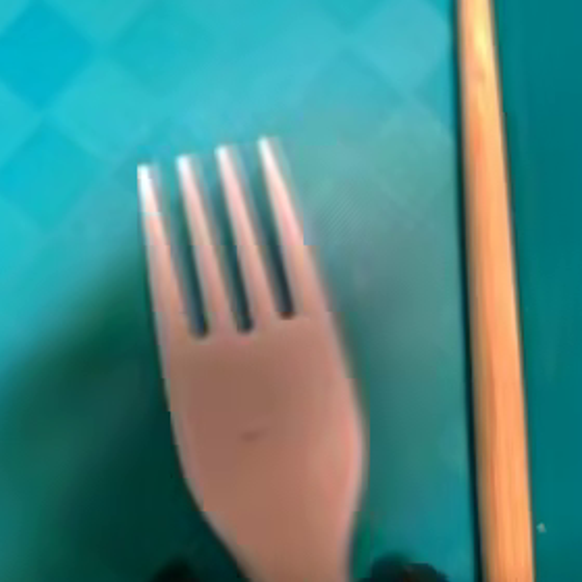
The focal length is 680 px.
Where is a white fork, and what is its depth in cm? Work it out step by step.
Pixel: (258, 387)
Edges: (181, 462), (361, 422)
Span in the image = √((361 - 181)² + (462 - 422)²) = 184 px
Real span ≈ 2.5 cm
Depth = focal length · real span / span in the image = 680 · 2.5 / 184 = 9.2 cm
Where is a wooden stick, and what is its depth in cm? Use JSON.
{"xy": [495, 323], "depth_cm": 9.9}
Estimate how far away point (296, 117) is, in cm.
10.1
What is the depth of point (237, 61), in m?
0.100
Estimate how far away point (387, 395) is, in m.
0.100
